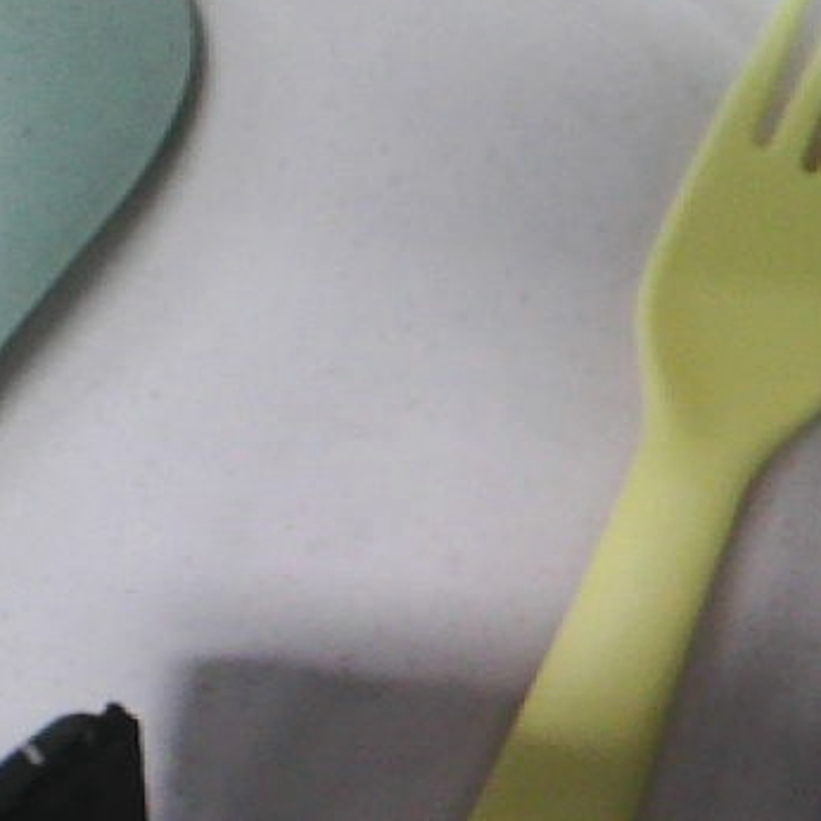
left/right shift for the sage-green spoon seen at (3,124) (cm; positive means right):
-5.4
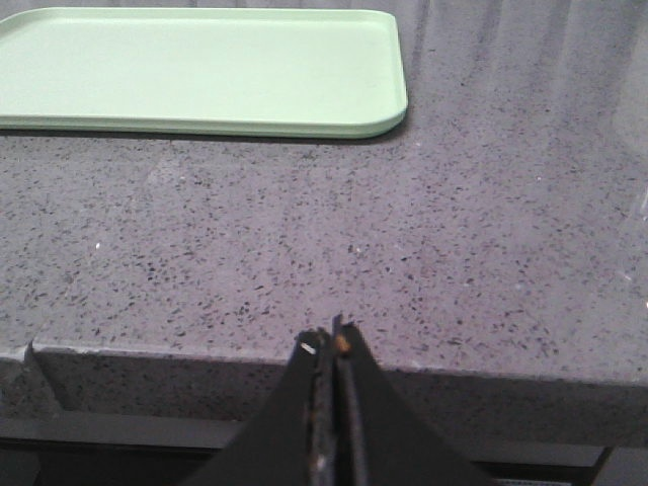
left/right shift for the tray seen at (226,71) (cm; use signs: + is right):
-7.8
